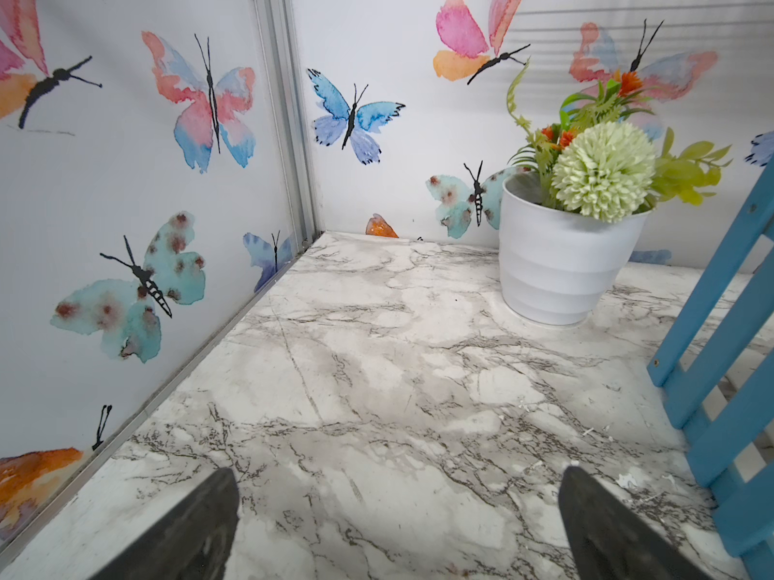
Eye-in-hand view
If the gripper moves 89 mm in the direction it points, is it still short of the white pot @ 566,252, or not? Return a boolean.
true
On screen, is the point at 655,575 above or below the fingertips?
below
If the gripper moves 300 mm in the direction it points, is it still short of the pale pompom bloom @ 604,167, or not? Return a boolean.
false
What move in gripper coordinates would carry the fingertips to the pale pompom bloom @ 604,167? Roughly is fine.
15 cm to the right, 6 cm up and 17 cm forward
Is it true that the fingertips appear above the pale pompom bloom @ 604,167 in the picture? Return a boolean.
false
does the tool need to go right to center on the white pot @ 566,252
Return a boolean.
true
